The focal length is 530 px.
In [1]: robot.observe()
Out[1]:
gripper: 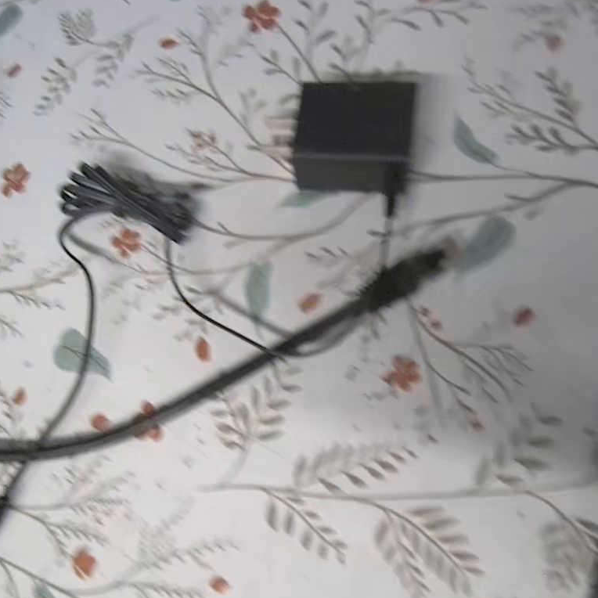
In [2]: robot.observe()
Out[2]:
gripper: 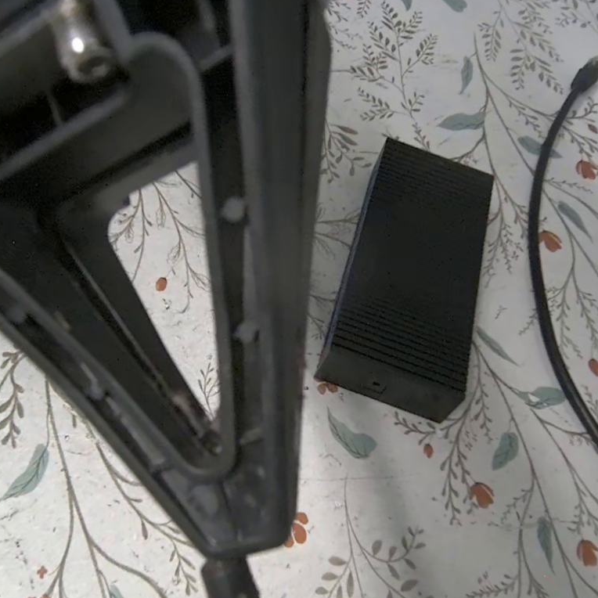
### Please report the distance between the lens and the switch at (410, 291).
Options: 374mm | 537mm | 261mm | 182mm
261mm

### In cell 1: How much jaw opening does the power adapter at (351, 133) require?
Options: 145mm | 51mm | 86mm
51mm

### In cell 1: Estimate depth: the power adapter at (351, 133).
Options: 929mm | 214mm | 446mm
214mm

